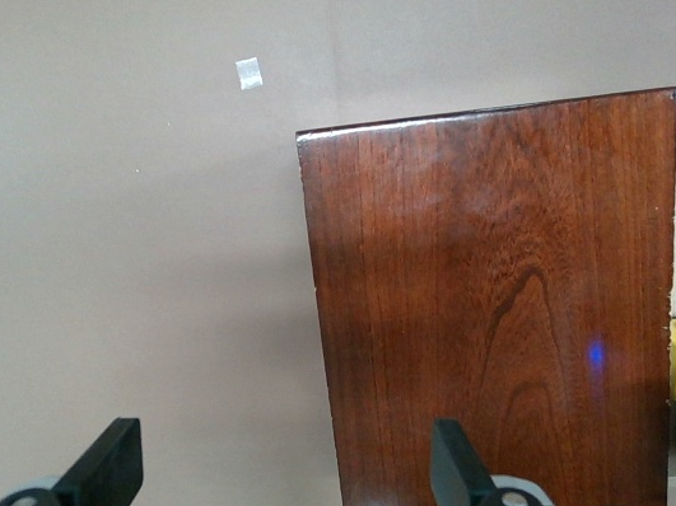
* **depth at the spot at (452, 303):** 36 cm.
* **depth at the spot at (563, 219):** 35 cm.
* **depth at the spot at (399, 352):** 37 cm.
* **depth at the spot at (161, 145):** 55 cm.
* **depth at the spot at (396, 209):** 35 cm.
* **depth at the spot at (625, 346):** 37 cm.
